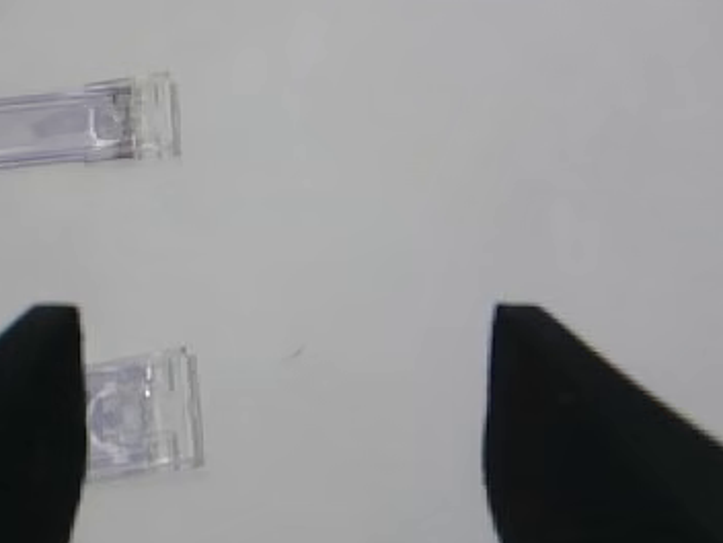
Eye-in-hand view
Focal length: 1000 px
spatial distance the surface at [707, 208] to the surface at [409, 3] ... 144 mm
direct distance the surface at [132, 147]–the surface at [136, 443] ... 114 mm
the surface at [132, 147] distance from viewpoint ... 363 mm
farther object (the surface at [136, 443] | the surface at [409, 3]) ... the surface at [409, 3]
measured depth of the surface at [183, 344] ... 324 mm
